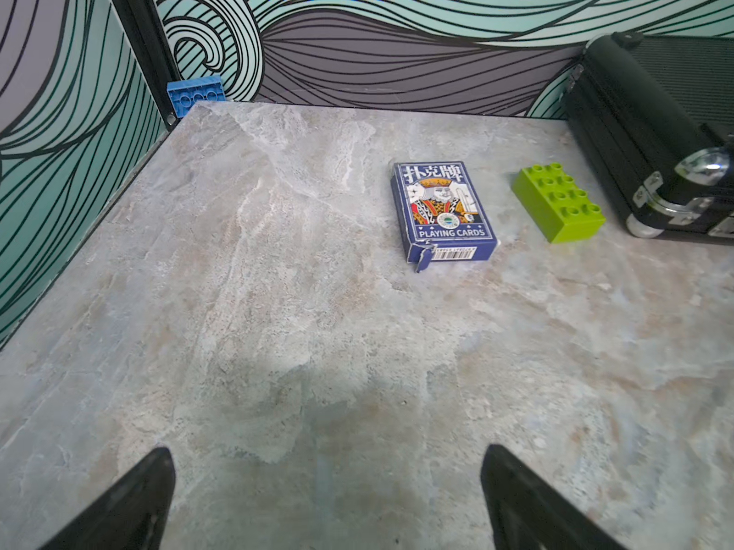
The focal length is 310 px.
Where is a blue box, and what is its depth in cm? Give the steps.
Location: (447, 232)
Edge pixels: (399, 219), (480, 203)
Apparent size = √((480 - 399)² + (219 - 203)²) = 83 px
Physical size ≈ 6.4 cm
Depth = focal length · physical size / apparent size = 310 · 6.4 / 83 = 23.9 cm
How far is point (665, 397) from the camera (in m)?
0.169
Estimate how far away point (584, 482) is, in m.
0.148
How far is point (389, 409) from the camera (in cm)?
17.3
